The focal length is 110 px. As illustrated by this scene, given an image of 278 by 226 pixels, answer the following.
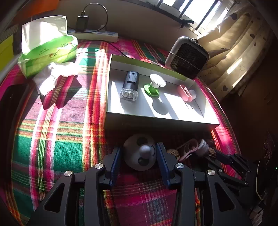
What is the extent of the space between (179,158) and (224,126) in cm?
28.3

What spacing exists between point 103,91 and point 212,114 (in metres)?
0.242

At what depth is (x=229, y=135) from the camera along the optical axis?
27.0 centimetres

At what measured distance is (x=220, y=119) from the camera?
11.64 inches

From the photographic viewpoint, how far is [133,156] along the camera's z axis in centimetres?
11.5

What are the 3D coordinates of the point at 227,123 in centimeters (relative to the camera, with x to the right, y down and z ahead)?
(35.7, 1.8, 31.8)

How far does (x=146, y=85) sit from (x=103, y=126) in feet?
0.441

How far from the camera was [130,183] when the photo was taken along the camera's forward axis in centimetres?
10.7

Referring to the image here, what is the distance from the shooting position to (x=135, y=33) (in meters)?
0.425

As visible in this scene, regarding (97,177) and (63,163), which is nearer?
(97,177)

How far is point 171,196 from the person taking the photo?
4.37 inches

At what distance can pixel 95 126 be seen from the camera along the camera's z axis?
130mm

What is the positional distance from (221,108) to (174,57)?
1.004ft

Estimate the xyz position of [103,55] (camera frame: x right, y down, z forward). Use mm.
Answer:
(-89, -159, 228)

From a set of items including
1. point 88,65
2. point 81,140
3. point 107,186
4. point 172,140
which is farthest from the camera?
point 88,65

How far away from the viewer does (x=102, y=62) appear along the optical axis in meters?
0.208

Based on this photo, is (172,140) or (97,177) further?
(172,140)
